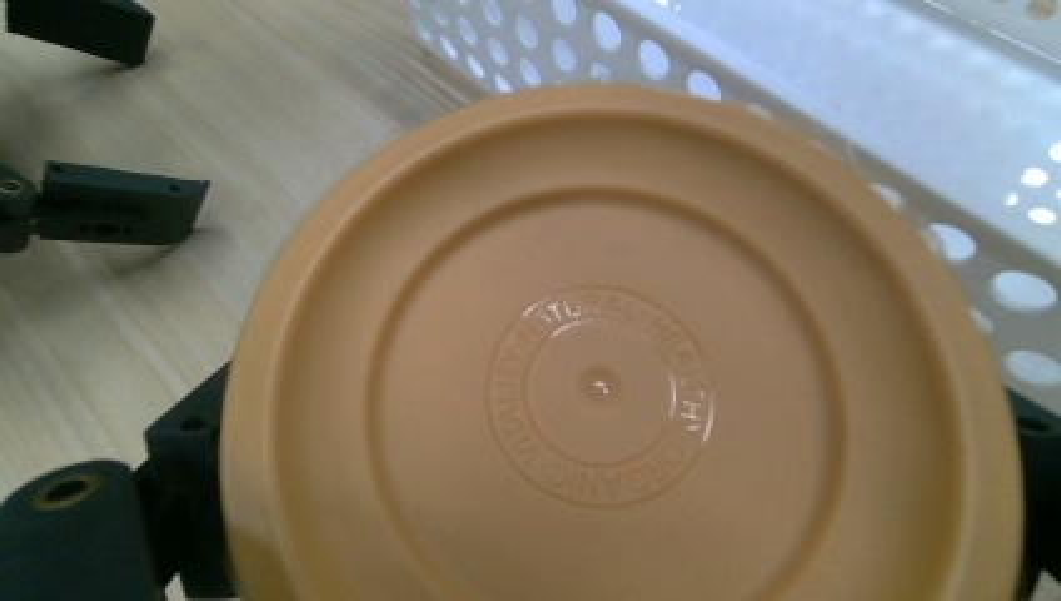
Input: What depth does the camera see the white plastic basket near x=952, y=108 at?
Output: about 19.5 cm
